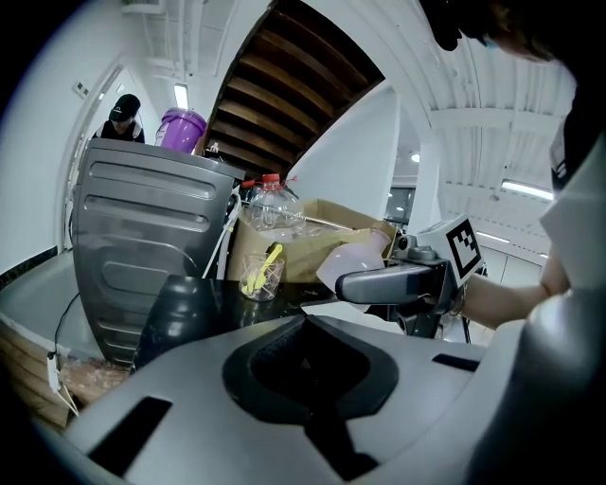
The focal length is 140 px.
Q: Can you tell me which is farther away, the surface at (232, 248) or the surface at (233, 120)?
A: surface at (233, 120)
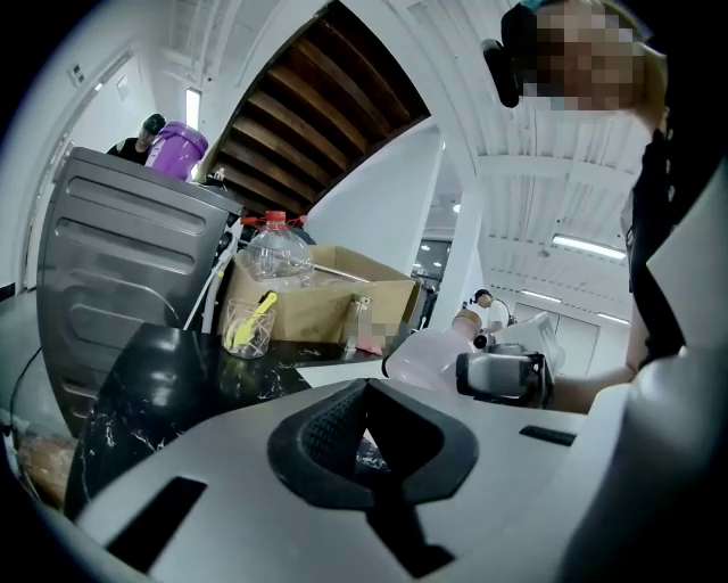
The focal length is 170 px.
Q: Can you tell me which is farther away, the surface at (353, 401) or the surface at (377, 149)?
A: surface at (377, 149)
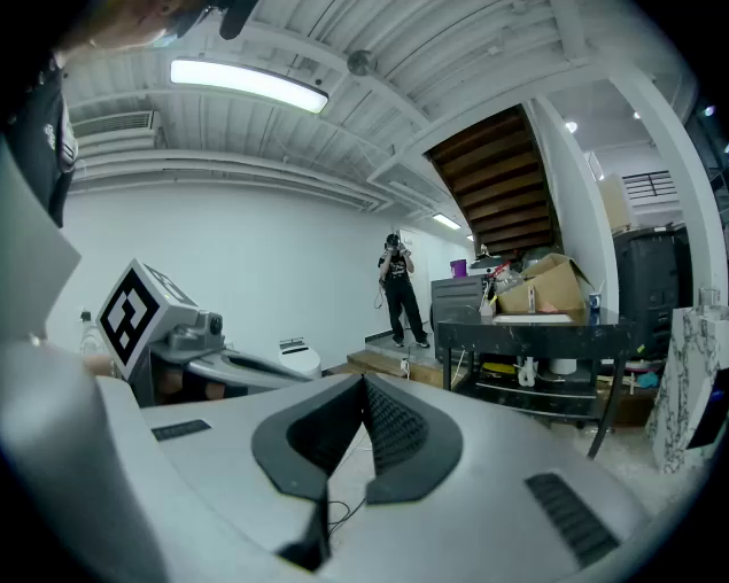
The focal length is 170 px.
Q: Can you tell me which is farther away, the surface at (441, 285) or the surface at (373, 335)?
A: surface at (373, 335)
